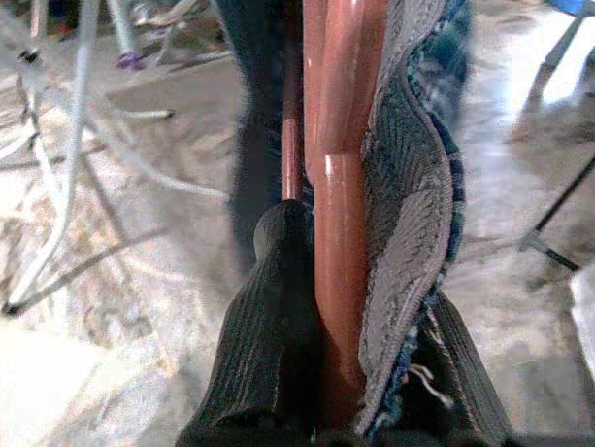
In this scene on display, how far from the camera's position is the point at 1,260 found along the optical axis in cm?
96.1

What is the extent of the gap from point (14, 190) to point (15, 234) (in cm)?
17.3

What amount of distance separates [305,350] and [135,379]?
0.860 m

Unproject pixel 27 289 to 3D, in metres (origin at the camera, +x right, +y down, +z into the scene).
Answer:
(-0.603, 0.146, 0.874)

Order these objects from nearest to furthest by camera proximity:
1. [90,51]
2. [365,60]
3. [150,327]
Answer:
[365,60] → [90,51] → [150,327]

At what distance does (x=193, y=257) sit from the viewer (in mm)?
986

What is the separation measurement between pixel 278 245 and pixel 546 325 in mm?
1044

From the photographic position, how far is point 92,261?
96.8cm

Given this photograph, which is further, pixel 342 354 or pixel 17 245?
pixel 17 245

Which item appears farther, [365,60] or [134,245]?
[134,245]

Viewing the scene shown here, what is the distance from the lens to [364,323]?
63mm

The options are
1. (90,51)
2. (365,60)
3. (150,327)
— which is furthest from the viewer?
(150,327)

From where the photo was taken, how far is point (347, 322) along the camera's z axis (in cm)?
6.3

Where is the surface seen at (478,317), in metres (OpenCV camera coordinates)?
(0.419, 0.217, 0.917)

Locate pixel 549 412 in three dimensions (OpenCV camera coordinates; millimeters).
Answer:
(507, 380, 800)

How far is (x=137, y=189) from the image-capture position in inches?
44.61

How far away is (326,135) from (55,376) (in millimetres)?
938

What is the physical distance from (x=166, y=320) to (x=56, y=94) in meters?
0.508

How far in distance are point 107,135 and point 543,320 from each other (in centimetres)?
108.1

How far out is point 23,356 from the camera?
0.819m

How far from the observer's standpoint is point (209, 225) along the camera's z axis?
1.054 metres

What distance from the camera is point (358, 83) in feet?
0.203

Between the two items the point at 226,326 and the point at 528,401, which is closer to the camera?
the point at 226,326
